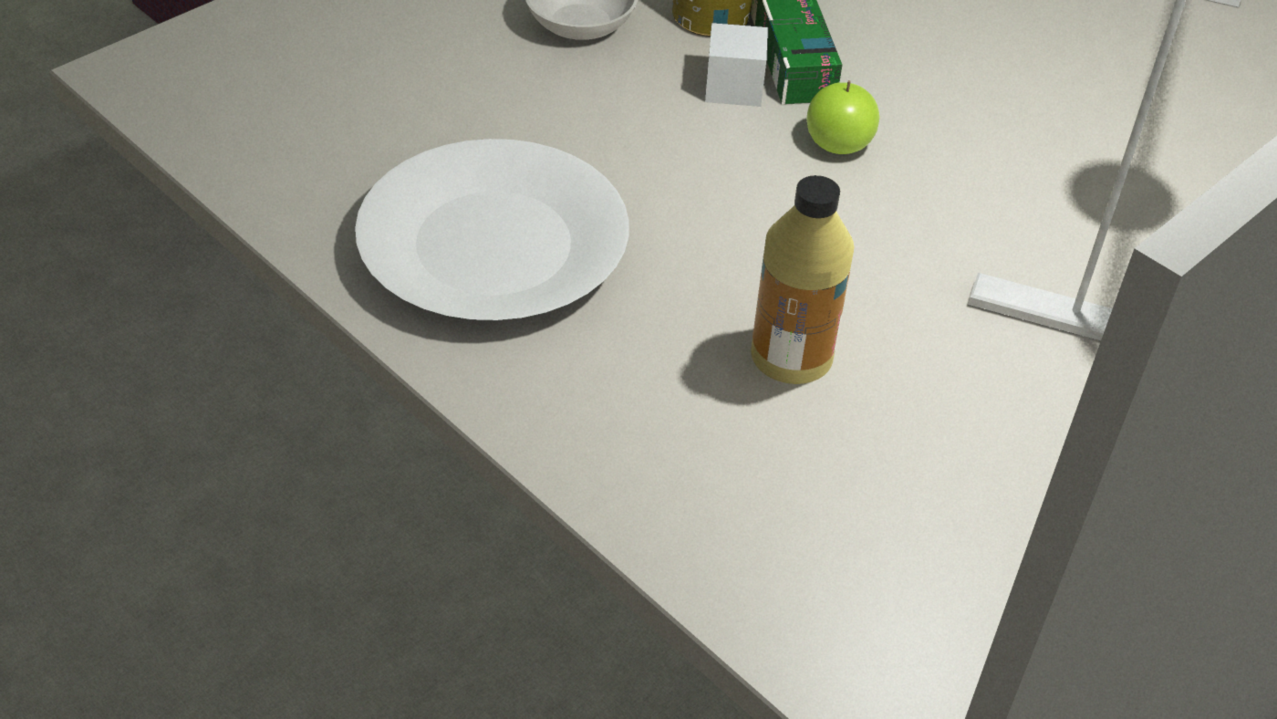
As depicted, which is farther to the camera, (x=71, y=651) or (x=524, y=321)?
(x=71, y=651)

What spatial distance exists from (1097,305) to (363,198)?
1.946 ft

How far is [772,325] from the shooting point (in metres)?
1.134

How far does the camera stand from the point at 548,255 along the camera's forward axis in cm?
124.7

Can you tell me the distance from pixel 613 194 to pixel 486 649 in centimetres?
90.5

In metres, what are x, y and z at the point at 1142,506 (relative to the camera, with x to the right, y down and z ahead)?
(0.233, 0.068, 0.728)

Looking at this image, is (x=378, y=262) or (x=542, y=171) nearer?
(x=378, y=262)

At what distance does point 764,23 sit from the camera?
4.729 feet

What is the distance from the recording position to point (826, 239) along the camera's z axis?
3.544ft

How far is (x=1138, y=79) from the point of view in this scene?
1.450 metres

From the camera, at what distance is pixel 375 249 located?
4.012 ft

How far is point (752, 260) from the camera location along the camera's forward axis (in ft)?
4.128

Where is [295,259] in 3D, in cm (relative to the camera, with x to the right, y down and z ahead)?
(-27.0, -7.9, 123.7)

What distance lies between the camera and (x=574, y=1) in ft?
4.894

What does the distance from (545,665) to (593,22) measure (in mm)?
878

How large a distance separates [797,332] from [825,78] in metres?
0.350
